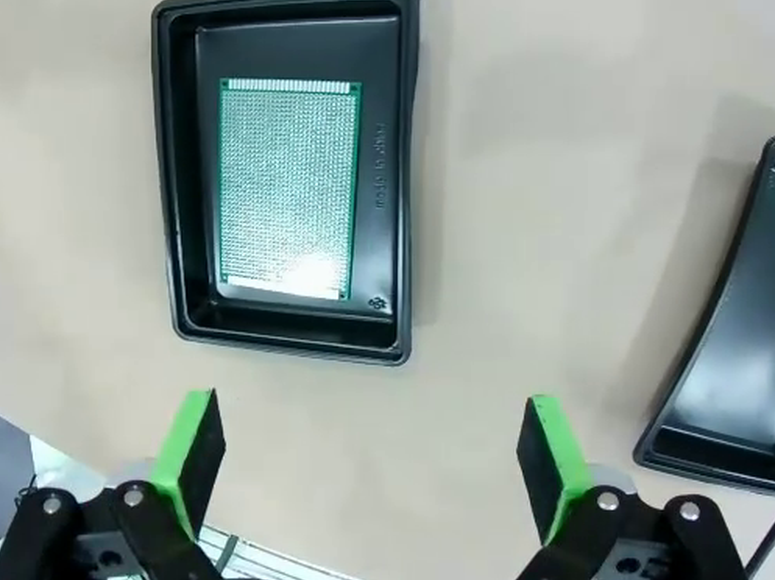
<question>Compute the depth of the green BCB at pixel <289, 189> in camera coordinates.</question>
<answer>About 30 cm from the camera.</answer>
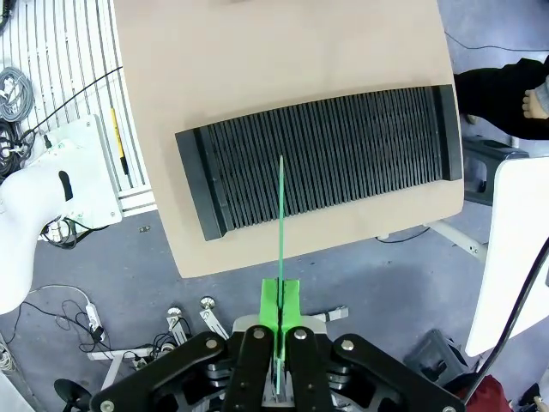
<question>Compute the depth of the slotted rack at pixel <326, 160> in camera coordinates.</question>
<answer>About 50 cm from the camera.</answer>
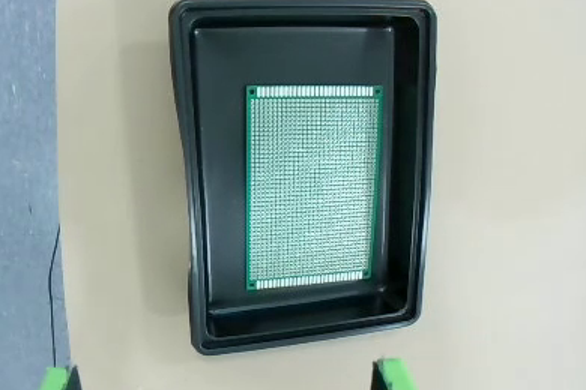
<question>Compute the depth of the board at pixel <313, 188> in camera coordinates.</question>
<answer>About 31 cm from the camera.</answer>
